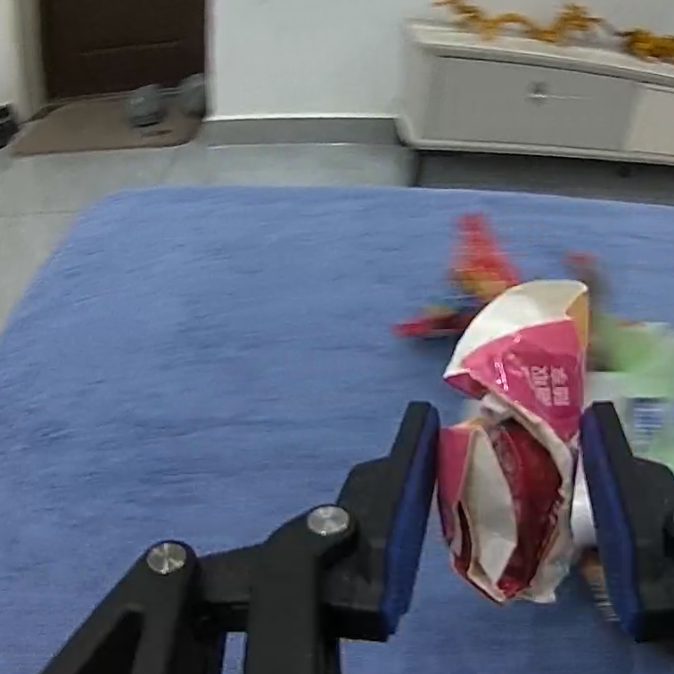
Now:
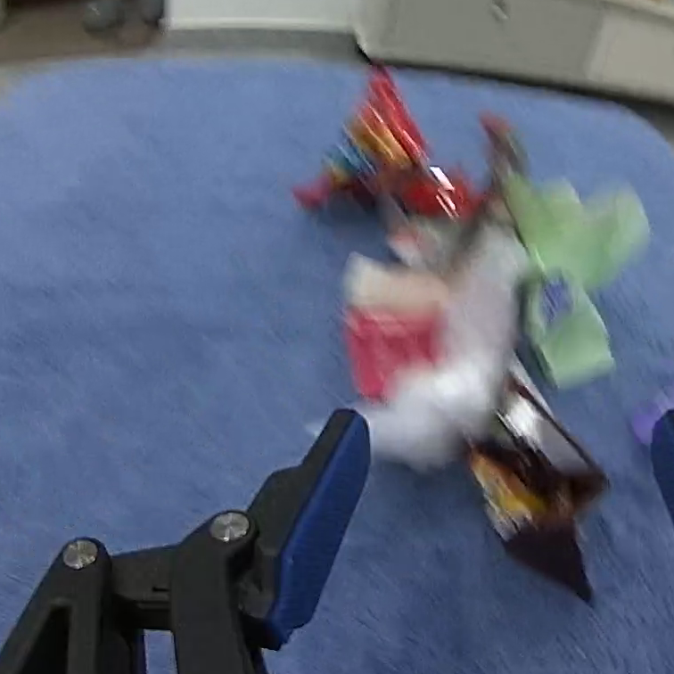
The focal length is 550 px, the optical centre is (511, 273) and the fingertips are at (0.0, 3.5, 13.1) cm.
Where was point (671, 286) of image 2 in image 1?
out of view
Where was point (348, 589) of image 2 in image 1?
out of view
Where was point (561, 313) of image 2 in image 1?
[657, 430]
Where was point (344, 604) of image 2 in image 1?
out of view
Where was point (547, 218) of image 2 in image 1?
[635, 347]
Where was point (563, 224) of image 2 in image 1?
[650, 351]
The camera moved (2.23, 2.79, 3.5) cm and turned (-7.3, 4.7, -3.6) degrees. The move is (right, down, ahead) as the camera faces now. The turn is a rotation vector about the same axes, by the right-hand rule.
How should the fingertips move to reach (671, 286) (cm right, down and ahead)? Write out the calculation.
Match in image 1: out of view, so can't triangulate
Estimated depth: about 32.5 cm
Right of the camera: about 9.7 cm
Down from the camera: about 0.8 cm
Offset = (right, down, depth) - fingertips = (9.7, 0.8, 32.5) - (0.0, 3.5, 13.1) = (9.7, -2.7, 19.4) cm
Is that point where the fingertips would close? no
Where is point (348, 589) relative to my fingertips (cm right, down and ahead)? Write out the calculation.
Match in image 1: out of view, so can't triangulate
Estimated depth: about 15.6 cm
Right of the camera: about -5.5 cm
Down from the camera: about 10.6 cm
Offset = (right, down, depth) - fingertips = (-5.5, 10.6, 15.6) - (0.0, 3.5, 13.1) = (-5.5, 7.1, 2.5) cm
Is that point where the fingertips would close? no
